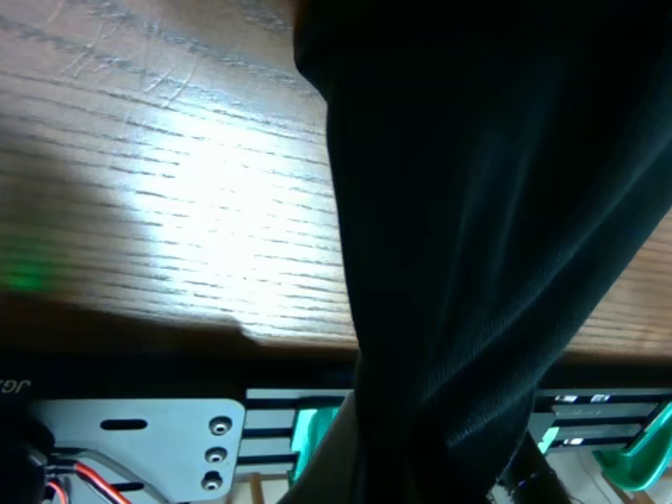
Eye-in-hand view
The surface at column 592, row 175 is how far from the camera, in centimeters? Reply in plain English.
From the viewpoint of this photo, the surface at column 592, row 175 is 16.0 cm away.
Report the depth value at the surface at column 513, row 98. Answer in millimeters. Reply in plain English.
The z-distance from the camera to the surface at column 513, row 98 is 158 mm.
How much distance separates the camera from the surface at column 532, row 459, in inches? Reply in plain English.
Seen from the camera, the surface at column 532, row 459 lies at a depth of 8.6 in.
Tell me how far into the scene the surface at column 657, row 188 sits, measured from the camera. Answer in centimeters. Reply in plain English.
The surface at column 657, row 188 lies at roughly 17.5 cm from the camera.
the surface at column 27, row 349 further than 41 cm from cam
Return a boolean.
False
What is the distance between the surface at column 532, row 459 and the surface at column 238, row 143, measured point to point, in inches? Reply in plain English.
The distance from the surface at column 532, row 459 to the surface at column 238, row 143 is 7.9 in.
